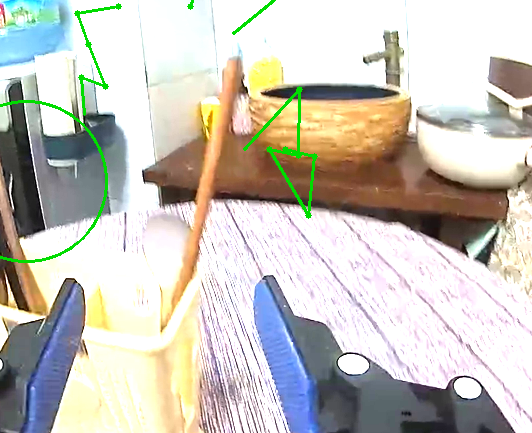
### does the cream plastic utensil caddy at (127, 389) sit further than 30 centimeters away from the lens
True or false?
false

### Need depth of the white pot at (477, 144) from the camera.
around 65.0 centimeters

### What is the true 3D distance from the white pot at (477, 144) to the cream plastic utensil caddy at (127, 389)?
around 68.0 centimeters

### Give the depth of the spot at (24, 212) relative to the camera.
around 78.9 centimeters

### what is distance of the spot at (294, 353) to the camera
around 9.1 centimeters

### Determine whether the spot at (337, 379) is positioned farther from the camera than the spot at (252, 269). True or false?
false

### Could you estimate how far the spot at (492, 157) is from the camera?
around 64.8 centimeters

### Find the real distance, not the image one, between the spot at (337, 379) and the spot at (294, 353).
around 1.3 centimeters

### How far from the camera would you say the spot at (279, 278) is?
around 48.4 centimeters

